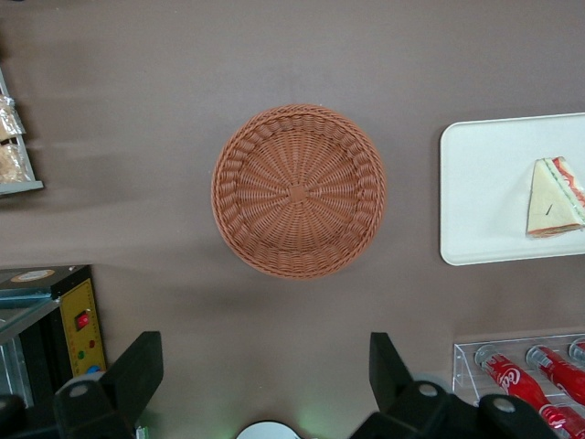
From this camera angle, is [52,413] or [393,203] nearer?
[52,413]

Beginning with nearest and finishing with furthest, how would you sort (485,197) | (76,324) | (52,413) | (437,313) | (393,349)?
(52,413) → (393,349) → (76,324) → (485,197) → (437,313)

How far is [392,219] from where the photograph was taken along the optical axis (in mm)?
664

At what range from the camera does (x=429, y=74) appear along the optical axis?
0.615m

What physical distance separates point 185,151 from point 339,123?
10.77 inches

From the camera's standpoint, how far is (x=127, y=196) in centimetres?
63.8

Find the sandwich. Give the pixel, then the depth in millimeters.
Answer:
[554,197], 618 millimeters

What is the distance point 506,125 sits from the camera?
0.636 m

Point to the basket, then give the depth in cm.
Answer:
[299,189], 63.3 cm

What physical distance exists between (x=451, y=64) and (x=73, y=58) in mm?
643

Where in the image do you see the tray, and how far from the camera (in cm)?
(485, 184), 65.6 cm

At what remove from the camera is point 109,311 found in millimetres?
680

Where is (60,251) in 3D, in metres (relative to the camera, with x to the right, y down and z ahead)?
(-0.435, 0.050, 0.654)

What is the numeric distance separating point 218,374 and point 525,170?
70.9 centimetres

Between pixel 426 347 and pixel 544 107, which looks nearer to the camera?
pixel 544 107

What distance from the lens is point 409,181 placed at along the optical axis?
651mm

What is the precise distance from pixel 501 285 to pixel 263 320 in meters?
0.475

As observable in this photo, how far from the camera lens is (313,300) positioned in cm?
69.0

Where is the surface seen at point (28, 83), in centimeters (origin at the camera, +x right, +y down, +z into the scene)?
(-44.9, -23.7, 59.6)

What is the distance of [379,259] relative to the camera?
2.227 feet
